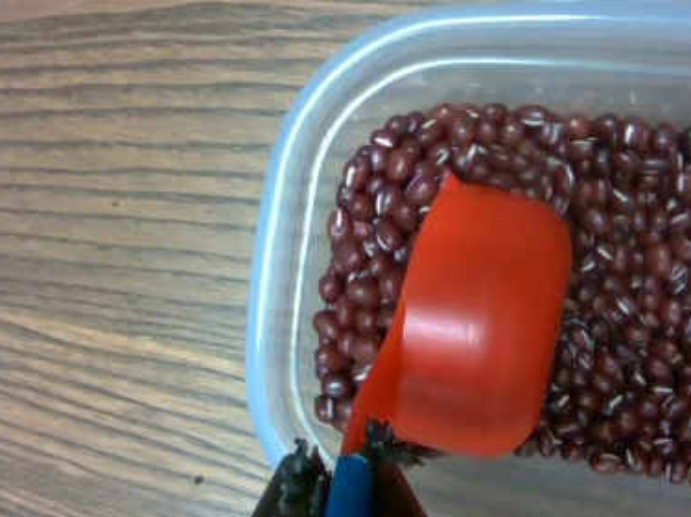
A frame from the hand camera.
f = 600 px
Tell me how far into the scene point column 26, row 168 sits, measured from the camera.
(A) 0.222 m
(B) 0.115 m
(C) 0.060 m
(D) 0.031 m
A

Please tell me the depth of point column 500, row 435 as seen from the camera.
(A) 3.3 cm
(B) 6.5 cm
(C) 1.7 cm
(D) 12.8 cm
D

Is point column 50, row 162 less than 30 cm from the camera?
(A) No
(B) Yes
B

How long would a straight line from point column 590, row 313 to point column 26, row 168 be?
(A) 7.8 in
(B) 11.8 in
A

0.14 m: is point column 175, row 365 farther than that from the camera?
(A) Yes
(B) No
A

